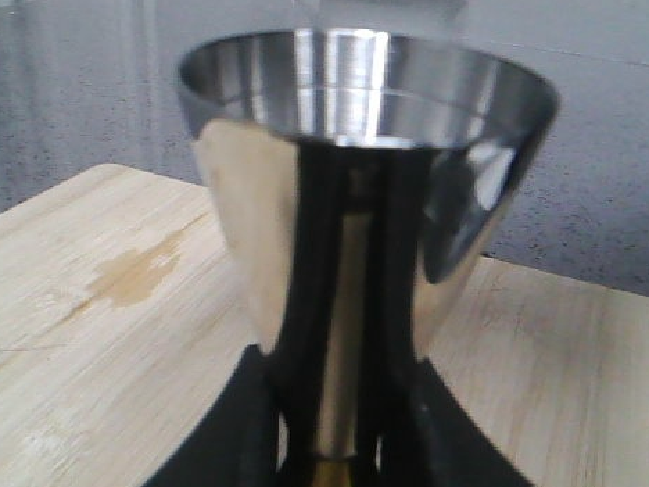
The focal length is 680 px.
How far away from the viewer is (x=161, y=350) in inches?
8.61

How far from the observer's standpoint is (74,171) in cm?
36.7

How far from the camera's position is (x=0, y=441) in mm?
185

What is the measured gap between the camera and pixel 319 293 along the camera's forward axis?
0.264 feet

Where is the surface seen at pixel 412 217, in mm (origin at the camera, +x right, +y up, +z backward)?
(10, 3, -75)

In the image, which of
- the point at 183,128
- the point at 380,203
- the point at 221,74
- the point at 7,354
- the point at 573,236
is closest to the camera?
the point at 380,203

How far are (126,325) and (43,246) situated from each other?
6.3 centimetres

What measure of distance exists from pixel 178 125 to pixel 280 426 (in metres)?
0.37

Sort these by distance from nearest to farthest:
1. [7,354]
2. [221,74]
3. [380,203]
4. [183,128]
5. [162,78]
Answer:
[380,203]
[221,74]
[7,354]
[183,128]
[162,78]

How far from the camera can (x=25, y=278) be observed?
248mm

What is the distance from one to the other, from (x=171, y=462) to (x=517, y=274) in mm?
217

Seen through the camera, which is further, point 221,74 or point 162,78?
point 162,78

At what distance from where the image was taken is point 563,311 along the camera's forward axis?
0.821 feet

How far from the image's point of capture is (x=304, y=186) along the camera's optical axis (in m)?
0.07

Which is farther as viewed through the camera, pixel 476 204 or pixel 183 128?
pixel 183 128

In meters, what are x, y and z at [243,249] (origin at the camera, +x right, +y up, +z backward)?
(-0.010, -0.001, -0.087)

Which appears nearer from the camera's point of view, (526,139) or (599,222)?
(526,139)

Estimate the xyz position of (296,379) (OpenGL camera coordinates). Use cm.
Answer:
(-0.4, -1.7, -8.9)

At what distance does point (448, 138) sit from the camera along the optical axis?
0.12 metres

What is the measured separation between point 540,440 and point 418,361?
0.12m

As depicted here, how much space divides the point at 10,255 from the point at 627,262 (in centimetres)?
26.4

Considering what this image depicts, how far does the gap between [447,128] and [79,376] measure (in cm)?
14.1

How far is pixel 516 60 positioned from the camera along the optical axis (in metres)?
0.62
